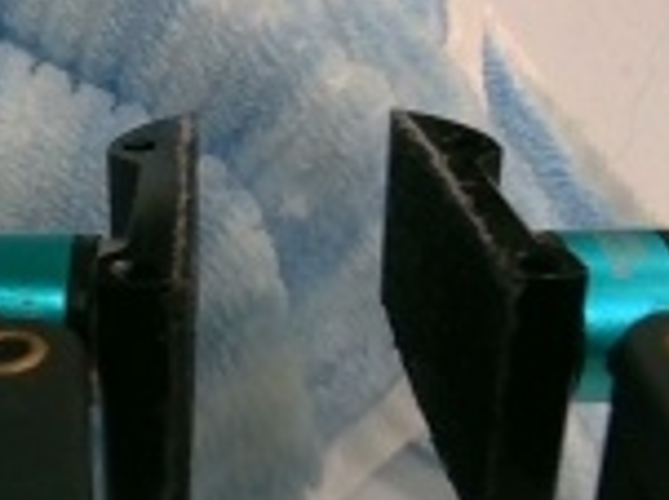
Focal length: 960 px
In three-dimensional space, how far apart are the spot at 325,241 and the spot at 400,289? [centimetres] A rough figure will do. Around 3 centimetres
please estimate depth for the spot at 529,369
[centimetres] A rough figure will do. Around 8 centimetres
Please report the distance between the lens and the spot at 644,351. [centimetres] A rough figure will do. Around 7 centimetres
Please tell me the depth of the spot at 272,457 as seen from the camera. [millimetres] Around 109 millimetres
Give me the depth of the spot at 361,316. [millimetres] Around 129 millimetres
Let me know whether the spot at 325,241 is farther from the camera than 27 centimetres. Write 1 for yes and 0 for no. 0
